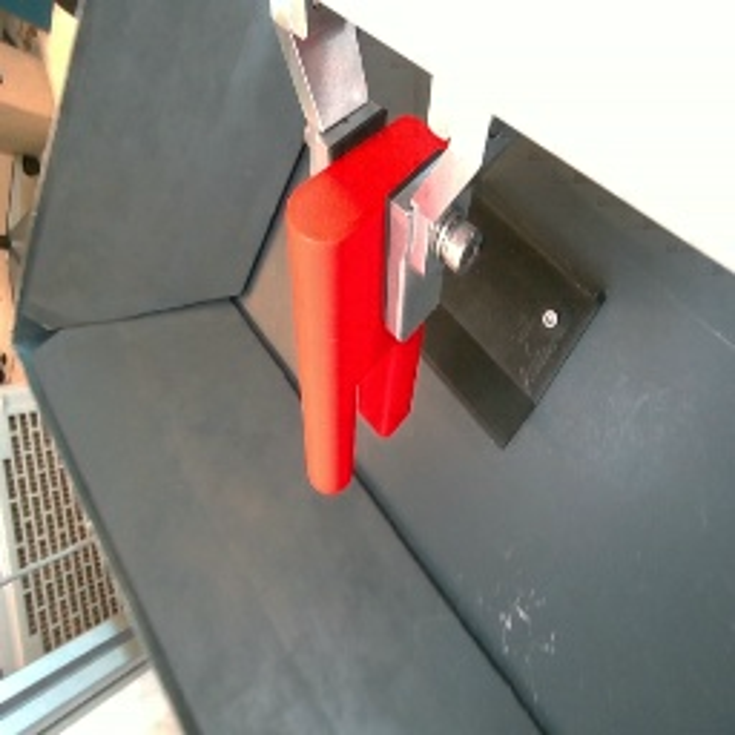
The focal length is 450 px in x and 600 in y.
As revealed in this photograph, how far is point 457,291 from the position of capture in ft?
1.22

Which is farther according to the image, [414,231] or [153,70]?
[153,70]

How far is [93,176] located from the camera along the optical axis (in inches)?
17.40

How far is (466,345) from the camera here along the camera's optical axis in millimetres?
362

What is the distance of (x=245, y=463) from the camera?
43.4 cm

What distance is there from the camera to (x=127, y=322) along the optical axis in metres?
0.50

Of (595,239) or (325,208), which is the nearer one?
(325,208)

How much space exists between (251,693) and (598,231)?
0.38 metres

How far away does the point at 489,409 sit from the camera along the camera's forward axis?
1.109ft

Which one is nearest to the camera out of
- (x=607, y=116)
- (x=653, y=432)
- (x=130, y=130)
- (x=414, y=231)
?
(x=607, y=116)

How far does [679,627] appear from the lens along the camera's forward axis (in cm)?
30.7

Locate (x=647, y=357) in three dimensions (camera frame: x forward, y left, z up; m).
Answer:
(0.309, -0.201, 0.005)

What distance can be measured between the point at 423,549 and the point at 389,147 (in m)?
0.33

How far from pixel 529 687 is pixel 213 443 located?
325 millimetres

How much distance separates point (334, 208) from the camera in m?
0.12

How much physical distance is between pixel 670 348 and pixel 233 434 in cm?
37.1

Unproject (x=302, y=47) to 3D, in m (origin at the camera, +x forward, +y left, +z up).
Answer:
(0.112, 0.014, 0.060)

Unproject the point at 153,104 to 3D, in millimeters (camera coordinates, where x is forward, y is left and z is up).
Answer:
(422, 195, 187)

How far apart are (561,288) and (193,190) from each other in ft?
1.16

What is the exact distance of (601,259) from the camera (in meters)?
0.32

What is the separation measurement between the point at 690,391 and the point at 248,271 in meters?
0.41

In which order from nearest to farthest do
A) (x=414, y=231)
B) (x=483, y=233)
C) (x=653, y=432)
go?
1. (x=414, y=231)
2. (x=653, y=432)
3. (x=483, y=233)

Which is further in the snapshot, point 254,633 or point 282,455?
point 282,455
